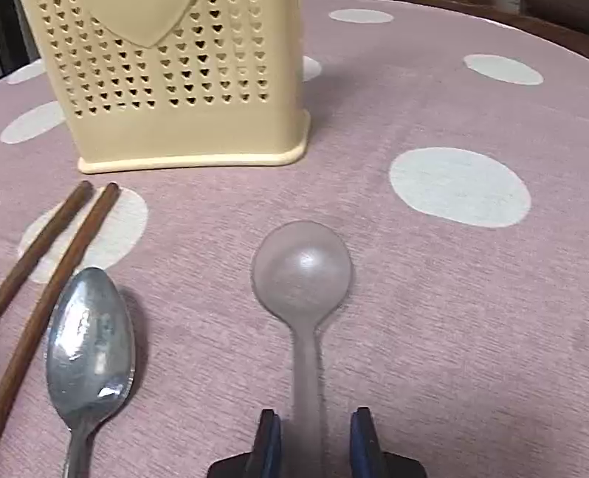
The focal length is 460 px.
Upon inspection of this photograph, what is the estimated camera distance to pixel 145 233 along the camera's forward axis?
19.6 centimetres

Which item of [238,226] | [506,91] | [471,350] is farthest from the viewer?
[506,91]

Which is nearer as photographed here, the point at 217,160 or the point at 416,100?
the point at 217,160

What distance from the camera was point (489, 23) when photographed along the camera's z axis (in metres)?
0.46

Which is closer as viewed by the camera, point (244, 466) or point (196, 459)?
point (244, 466)

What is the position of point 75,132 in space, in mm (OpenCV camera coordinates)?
(-121, -63, 228)

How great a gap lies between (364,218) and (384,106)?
115 millimetres

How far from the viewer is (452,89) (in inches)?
11.75

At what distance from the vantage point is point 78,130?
0.741 feet

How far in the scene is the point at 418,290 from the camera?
0.529ft

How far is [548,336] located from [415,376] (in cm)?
5.4

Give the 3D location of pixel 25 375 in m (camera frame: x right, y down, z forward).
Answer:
(-0.101, 0.047, 0.143)

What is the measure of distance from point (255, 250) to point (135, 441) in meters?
0.09

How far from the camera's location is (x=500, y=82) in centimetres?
31.3

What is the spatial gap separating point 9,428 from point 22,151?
0.734 feet

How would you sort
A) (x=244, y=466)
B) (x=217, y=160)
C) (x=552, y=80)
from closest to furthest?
1. (x=244, y=466)
2. (x=217, y=160)
3. (x=552, y=80)

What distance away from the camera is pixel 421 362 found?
0.14m

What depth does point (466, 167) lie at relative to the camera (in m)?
0.22

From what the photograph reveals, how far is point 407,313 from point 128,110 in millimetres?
167

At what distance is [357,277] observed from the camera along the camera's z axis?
6.59 inches

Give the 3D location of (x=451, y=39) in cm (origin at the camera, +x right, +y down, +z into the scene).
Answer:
(14.8, -20.0, 39.5)

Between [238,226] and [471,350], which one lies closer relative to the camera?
[471,350]

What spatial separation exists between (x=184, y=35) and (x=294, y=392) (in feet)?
0.51
